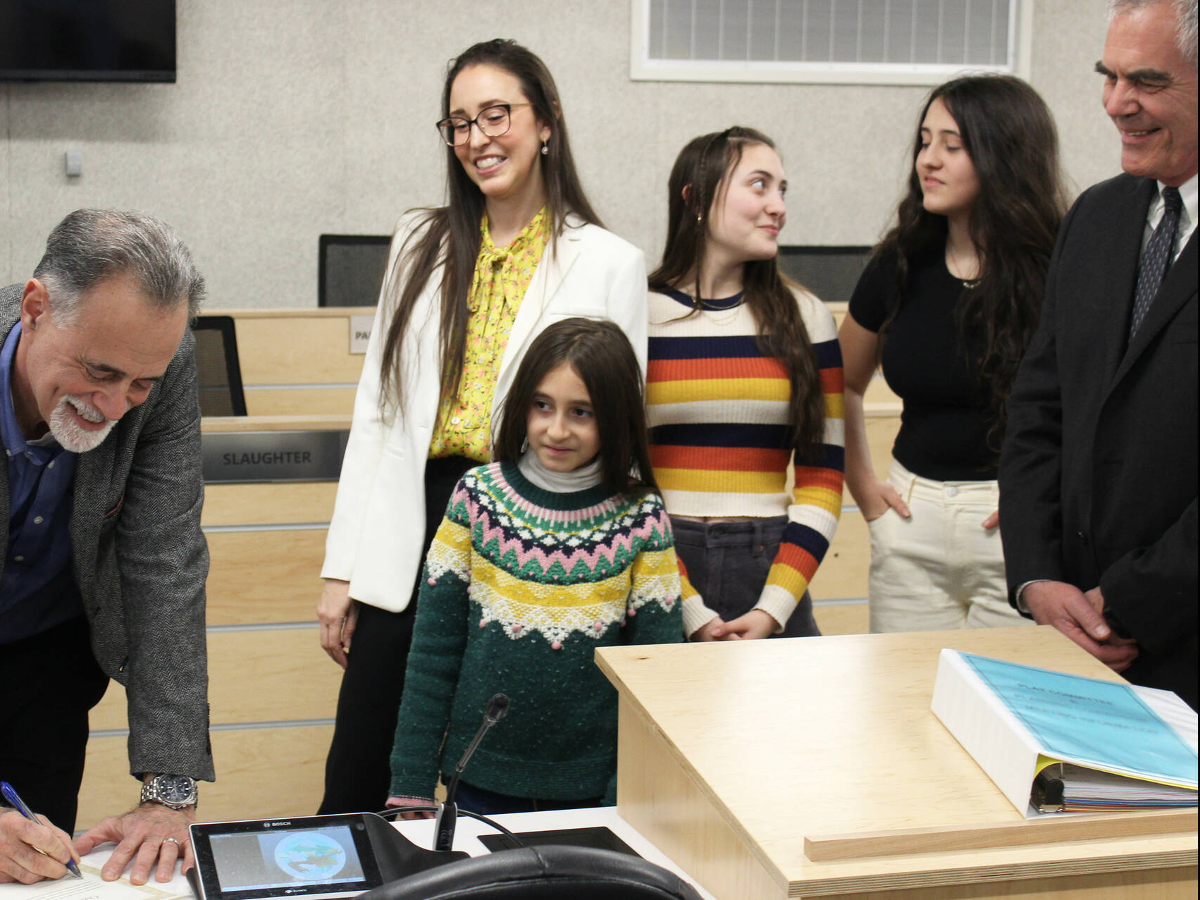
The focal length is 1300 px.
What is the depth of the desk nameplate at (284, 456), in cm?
241.6
